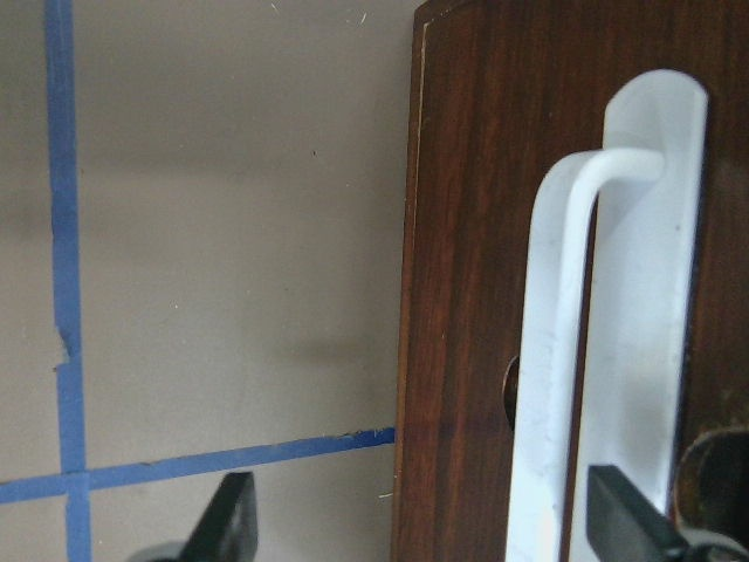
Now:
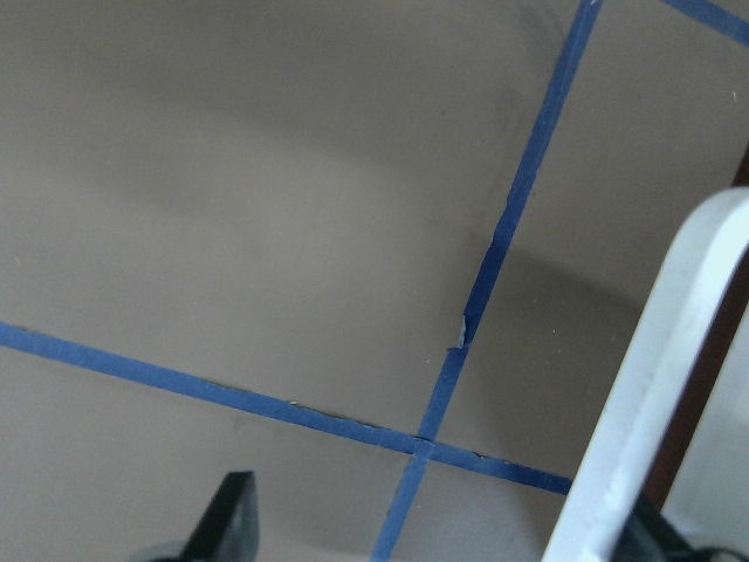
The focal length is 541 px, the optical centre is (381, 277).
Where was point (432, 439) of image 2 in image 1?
[82, 469]
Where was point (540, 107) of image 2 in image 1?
[43, 72]
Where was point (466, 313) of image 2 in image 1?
[58, 322]
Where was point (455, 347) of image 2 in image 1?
[61, 363]
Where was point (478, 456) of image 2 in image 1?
[147, 464]
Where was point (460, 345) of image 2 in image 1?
[66, 360]
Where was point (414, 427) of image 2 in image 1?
[54, 465]
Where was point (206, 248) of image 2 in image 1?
out of view
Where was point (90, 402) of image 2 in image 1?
out of view
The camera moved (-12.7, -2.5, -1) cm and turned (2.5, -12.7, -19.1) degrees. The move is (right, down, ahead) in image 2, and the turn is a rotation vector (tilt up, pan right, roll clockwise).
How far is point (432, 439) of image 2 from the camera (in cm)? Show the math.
In image 1: (82, 469)
Lens distortion: small
With the camera's turn undone = (82, 469) rotated by (-2.5, 12.7, 19.1) degrees = (175, 394)
Parallax in x = 175 - 432 = -257 px
Pixels from centre = 175 - 381 = -206 px
Depth = (focal length * move right - pixels from centre * move ahead) / parallax = (541 * (-12.7) - (-206) * (-1)) / (-257) = (-6870.7 - 206) / (-257) = -7076.7 / (-257) = 27.5 cm
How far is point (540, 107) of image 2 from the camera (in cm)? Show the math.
In image 1: (43, 72)
Lens distortion: small
With the camera's turn undone = (43, 72) rotated by (-2.5, 12.7, 19.1) degrees = (264, 45)
Parallax in x = 264 - 540 = -276 px
Pixels from centre = 264 - 381 = -117 px
Depth = (focal length * move right - pixels from centre * move ahead) / parallax = (541 * (-12.7) - (-117) * (-1)) / (-276) = (-6870.7 - 117) / (-276) = -6987.7 / (-276) = 25.3 cm
